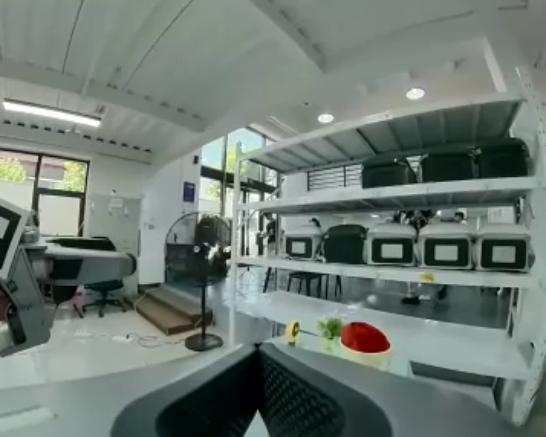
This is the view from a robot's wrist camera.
Between the spot at pixel (390, 123) and the spot at pixel (104, 141), the greater distance from the camera belongs to the spot at pixel (104, 141).
The spot at pixel (279, 309) lies at roughly 1.67m from the camera.
Seen from the camera, the spot at pixel (135, 353) lies at a depth of 1.85m.
The camera sees the spot at pixel (81, 93) at a depth of 1.95m.
The depth of the spot at pixel (439, 358) is 0.85m.
